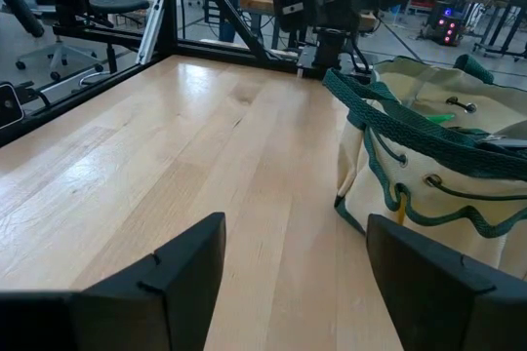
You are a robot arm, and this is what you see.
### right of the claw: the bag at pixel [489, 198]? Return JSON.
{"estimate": true}

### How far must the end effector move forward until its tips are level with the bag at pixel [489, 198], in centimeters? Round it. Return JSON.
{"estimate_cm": 6}

